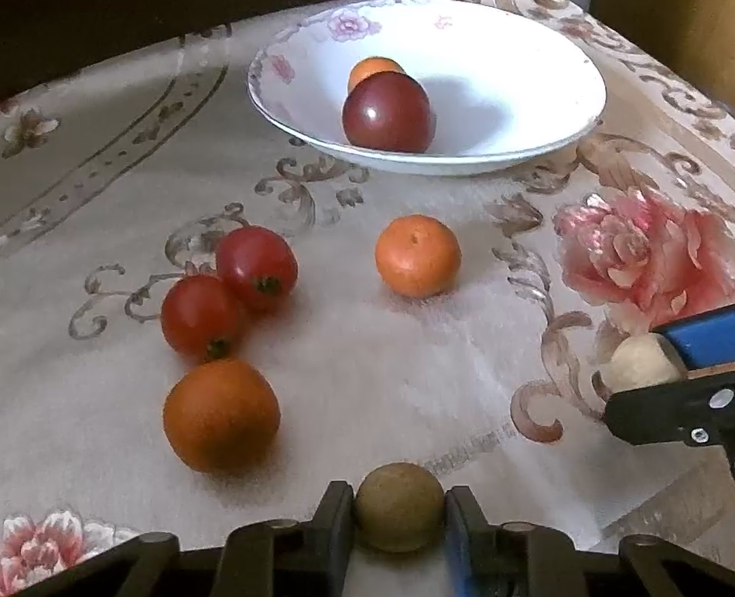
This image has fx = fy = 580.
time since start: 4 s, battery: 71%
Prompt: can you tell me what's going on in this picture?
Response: a gripper is holding a small round brownish thing over a table with a flowery cloth. some round red and orange fruits are lying on the cloth, and a shallow white dish at the back holds a couple more. part of another gripper-like tool with a pale ball pokes in from the right.

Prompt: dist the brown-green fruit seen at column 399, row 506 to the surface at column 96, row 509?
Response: It's about 9.3 centimeters.

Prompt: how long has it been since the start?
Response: 4 s

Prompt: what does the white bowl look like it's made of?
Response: it looks like glazed ceramic or something similar.

